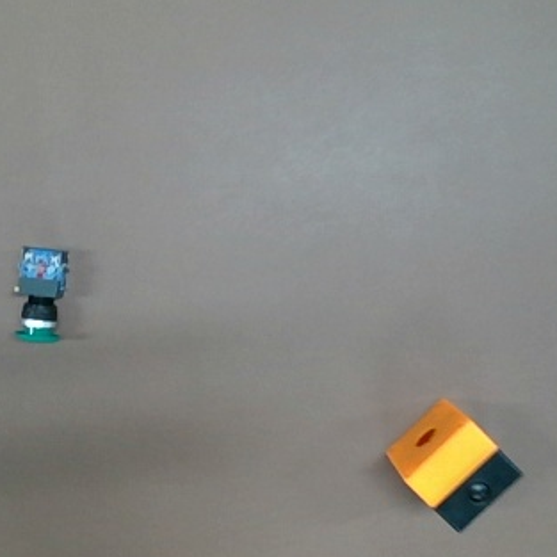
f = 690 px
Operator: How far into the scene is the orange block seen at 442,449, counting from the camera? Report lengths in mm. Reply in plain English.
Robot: The range from the camera to the orange block seen at 442,449 is 543 millimeters.
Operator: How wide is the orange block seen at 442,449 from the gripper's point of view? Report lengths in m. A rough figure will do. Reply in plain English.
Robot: The physical width of the orange block seen at 442,449 comes out to 0.07 meters.
